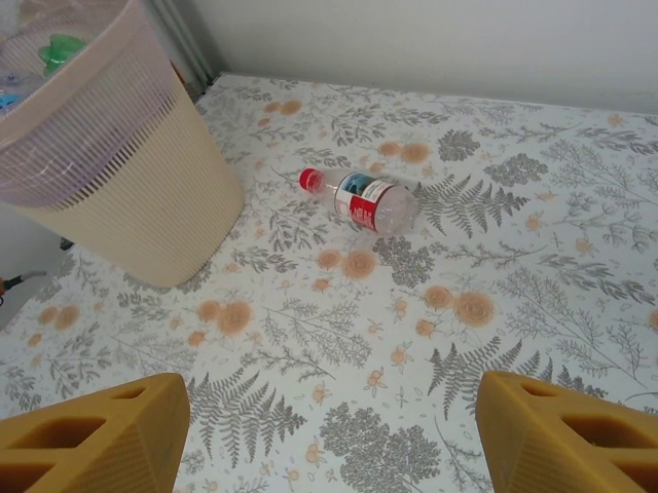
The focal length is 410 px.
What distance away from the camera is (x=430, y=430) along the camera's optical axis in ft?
1.277

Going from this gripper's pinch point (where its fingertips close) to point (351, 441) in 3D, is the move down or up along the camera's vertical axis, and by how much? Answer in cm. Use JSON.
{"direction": "down", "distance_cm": 16.2}

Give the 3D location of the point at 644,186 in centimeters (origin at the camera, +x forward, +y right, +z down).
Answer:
(46.3, 36.2, -6.8)

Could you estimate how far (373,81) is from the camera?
2.447 ft

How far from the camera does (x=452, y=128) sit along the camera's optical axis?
23.30 inches

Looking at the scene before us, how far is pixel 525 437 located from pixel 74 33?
0.633m

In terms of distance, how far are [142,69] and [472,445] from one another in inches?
19.09

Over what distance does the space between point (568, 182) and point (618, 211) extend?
0.211 feet

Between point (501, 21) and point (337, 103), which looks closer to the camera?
point (501, 21)

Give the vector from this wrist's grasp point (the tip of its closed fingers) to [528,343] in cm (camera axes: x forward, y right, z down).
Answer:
(31.3, 20.0, 6.5)

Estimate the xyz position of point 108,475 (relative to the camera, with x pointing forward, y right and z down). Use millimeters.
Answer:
(63, -35, 36)

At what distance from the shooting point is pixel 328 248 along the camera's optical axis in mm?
538

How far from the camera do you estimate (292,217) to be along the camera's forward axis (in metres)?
0.585

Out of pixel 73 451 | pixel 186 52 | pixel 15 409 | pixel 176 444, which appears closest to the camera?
pixel 73 451

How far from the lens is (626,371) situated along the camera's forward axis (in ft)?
1.217

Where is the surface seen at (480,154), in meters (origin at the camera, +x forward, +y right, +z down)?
(0.552, 0.206, -0.125)

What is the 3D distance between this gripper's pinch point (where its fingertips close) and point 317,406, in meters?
0.365

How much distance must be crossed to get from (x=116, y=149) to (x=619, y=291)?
20.87 inches

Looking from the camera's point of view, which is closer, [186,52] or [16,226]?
[16,226]

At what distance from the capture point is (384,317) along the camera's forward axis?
1.524 feet

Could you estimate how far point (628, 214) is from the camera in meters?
0.450

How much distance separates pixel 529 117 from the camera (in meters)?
0.563

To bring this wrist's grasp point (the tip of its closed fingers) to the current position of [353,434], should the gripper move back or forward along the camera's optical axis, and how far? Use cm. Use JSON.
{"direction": "forward", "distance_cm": 31.2}

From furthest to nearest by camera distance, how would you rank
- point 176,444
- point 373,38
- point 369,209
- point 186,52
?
1. point 186,52
2. point 373,38
3. point 369,209
4. point 176,444

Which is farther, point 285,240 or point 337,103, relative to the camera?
point 337,103

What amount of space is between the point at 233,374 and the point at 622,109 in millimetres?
637

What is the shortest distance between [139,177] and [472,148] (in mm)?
429
